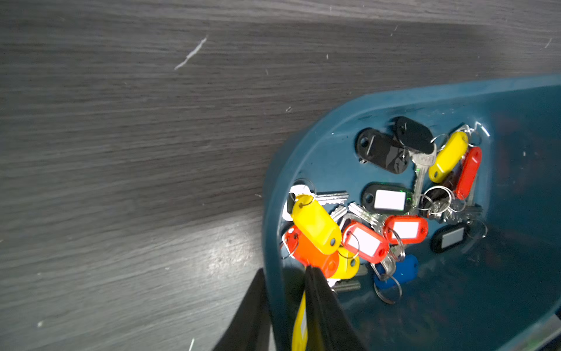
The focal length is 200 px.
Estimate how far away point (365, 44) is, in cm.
13.6
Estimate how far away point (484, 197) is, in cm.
18.0
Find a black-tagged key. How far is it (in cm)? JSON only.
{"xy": [380, 150], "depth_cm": 13.1}
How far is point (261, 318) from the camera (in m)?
0.070
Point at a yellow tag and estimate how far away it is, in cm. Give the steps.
Location: (448, 157)
Edges: (432, 181), (465, 133)
Size in the image = √((465 − 432)² + (181 − 133)²) = 58 px
Actual size ≈ 4.5 cm
Distance = focal length × actual size / size in the image = 200 × 4.5 / 58 = 15.5 cm
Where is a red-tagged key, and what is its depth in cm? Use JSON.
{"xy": [363, 242], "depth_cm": 13.5}
